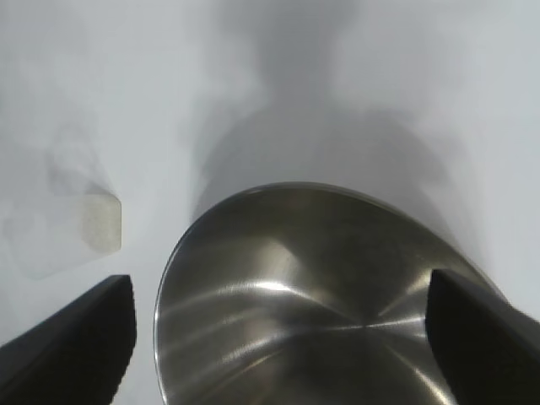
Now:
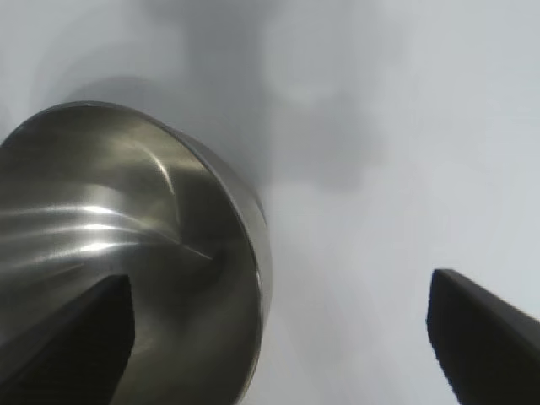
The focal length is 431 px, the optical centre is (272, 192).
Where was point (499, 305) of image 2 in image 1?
on the gripper
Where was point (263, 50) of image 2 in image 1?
[332, 96]
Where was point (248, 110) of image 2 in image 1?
[317, 156]
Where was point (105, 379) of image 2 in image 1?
on the gripper
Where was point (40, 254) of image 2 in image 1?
hidden
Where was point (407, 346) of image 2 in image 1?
out of view
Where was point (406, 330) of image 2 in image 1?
out of view
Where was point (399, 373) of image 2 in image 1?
out of view
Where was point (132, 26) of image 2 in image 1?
[208, 78]
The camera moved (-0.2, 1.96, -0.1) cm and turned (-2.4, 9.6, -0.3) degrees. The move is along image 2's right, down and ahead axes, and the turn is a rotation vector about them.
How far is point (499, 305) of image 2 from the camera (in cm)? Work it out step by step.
In image 1: it moves with the camera, so can't triangulate
Estimated depth: about 9.7 cm
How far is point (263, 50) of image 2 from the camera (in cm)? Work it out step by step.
In image 1: (332, 96)
Lens distortion: small
With the camera's turn undone = (332, 96) rotated by (2.4, -9.6, 0.3) degrees = (260, 78)
Disparity in y = 78 - 50 = 28 px
Pixels from centre = 78 - 192 = -114 px
Depth = (focal length * move down - pixels from centre * move ahead) / disparity = (431 * 1.96 - (-114) * (-0.1)) / 28 = (844.76 - 11.4) / 28 = 833.36 / 28 = 29.8 cm
